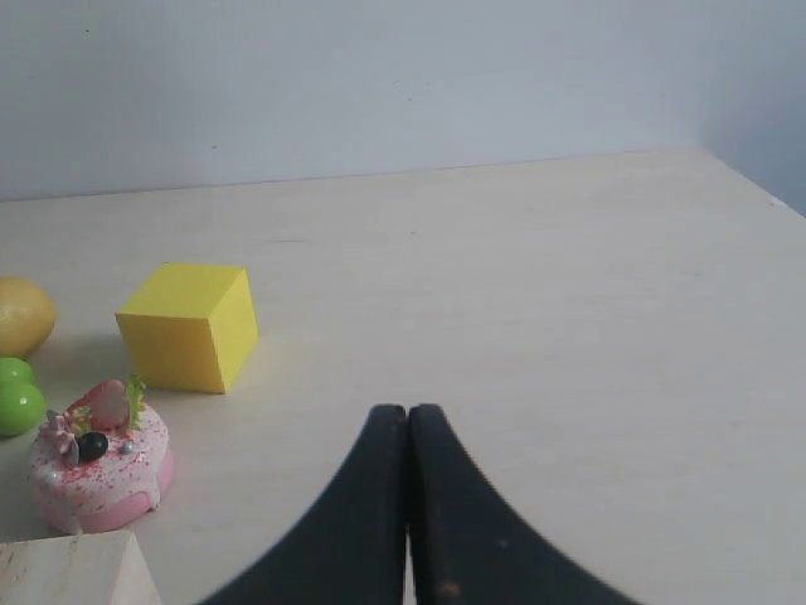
**Scanning the photo bottom row first and moving up, which gets encountered later, the yellow cube at (189,324) or the pink cake at (102,459)?**
The yellow cube.

**Of two statements, 'the yellow cube at (189,324) is left of the centre' and 'the yellow cube at (189,324) is right of the centre', which is true, the second or the first?**
The first.

**After applying np.flipud to the image, which would appear higher, the yellow cube at (189,324) or the pink cake at (102,459)?**
The pink cake.

**If the camera swivels sideways, in which direction, right or left, is the yellow cube at (189,324) lost before it is ever centred?**
Right.

